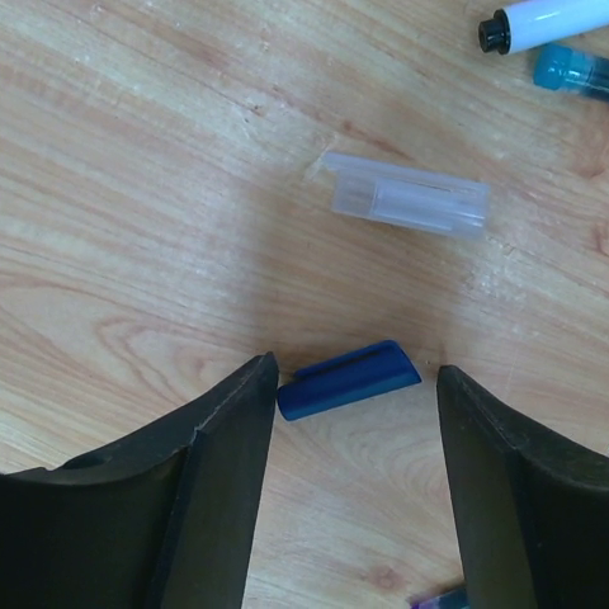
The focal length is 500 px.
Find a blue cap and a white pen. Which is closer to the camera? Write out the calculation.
Blue cap: pixel (372, 371), depth ≈ 14.4 cm
White pen: pixel (522, 26), depth ≈ 11.1 cm
Depths: 11.1 < 14.4
Closer: white pen
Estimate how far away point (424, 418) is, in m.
0.159
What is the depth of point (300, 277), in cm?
14.1
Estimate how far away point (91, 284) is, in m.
0.141
